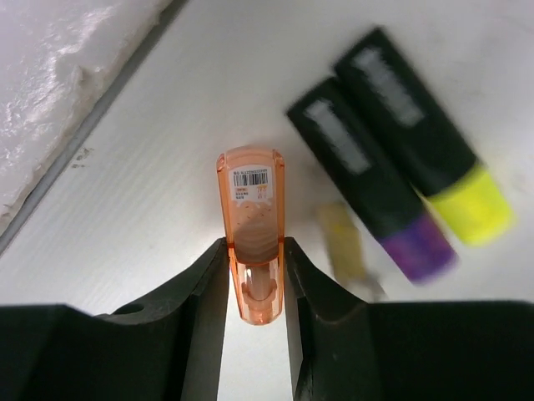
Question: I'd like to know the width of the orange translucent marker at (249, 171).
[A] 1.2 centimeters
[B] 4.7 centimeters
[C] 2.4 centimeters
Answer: C

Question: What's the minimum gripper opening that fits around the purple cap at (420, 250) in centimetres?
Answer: 2.5 centimeters

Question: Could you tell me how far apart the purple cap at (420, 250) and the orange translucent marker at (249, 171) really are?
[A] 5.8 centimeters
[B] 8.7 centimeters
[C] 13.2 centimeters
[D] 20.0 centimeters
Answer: B

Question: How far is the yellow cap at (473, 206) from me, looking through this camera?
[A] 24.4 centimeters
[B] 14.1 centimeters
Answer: B

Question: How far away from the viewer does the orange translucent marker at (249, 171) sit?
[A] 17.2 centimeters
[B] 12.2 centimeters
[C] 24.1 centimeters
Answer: B

